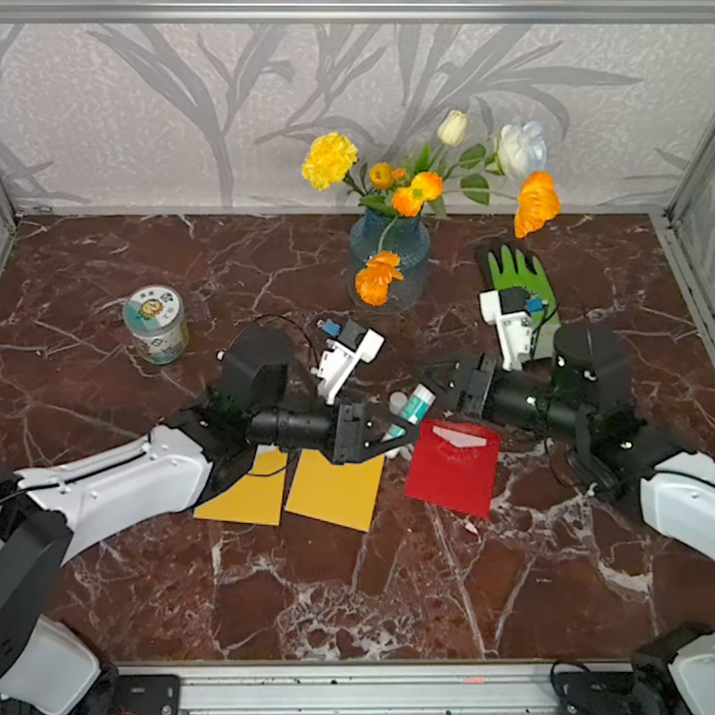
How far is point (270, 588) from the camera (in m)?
0.84
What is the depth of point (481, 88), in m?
1.09
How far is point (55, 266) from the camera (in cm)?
115.9
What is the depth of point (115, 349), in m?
1.05
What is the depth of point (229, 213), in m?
1.25
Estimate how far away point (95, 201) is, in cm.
126.4
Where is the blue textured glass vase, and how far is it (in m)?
(407, 237), 1.014 m
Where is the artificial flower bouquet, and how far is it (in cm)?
(517, 166), 83.2 cm
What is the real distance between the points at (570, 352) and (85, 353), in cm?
71.5
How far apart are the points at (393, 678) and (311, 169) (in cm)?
60.4
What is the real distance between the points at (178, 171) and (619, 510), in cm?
86.2
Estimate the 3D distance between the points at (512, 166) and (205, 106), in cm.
51.0
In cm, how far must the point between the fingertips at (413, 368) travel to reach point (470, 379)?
9.6
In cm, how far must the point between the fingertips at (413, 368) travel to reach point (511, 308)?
12.7
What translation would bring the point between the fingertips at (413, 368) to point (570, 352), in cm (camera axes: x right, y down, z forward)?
12.0, -3.6, -15.4
